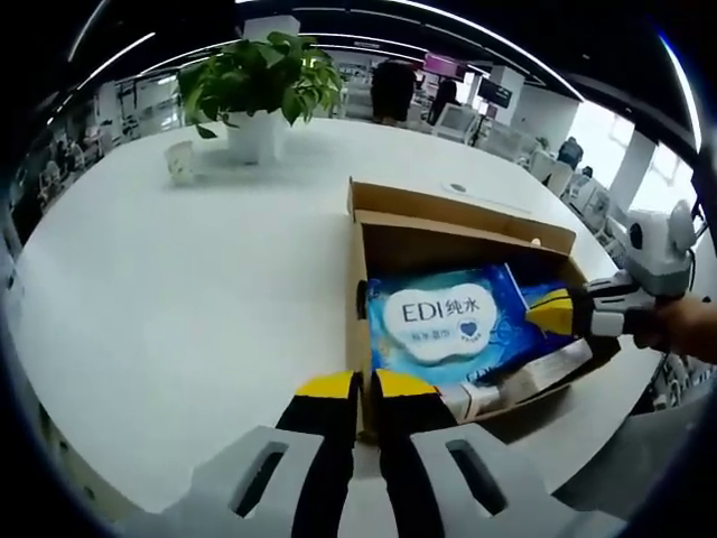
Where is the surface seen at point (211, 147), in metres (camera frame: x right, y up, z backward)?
(-0.467, 0.357, -0.530)

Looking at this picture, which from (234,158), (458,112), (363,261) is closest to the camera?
(363,261)

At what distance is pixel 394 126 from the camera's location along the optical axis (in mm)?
2425

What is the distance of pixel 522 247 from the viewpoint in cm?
22.2

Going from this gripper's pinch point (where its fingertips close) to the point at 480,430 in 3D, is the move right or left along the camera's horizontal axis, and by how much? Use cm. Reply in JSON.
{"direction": "right", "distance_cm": 3.7}

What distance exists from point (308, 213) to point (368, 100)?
2.953 m

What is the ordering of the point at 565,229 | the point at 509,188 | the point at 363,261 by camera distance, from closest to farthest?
1. the point at 363,261
2. the point at 565,229
3. the point at 509,188

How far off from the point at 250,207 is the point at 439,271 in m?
0.296

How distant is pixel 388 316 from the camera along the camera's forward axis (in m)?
0.207

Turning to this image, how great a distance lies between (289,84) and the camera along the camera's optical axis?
32.6 cm

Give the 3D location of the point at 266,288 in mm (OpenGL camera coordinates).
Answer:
(-109, -24, -240)

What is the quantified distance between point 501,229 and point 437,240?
24.4 centimetres

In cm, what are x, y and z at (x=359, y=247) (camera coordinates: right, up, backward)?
(-0.6, 1.4, -17.0)

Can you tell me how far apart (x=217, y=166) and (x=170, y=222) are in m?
0.220

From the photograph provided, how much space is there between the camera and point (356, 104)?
2.527 m

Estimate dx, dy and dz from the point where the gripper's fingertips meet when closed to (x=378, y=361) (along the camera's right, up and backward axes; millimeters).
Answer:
(11, -24, -52)

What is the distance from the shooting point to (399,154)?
0.624m

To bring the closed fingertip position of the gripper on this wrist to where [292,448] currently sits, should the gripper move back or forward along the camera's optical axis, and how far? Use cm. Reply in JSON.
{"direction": "back", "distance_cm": 7.6}

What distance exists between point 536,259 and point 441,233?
14.1 cm

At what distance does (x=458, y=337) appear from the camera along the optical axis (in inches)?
7.67

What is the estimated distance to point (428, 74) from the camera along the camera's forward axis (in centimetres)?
260.7

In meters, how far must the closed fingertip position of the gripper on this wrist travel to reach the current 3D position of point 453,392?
0.083

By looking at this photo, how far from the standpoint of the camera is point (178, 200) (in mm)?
331

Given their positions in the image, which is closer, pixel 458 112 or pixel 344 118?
pixel 458 112

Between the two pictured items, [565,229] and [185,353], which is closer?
[185,353]

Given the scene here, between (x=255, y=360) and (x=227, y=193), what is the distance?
1.039 feet

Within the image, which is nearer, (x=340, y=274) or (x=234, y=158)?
(x=340, y=274)
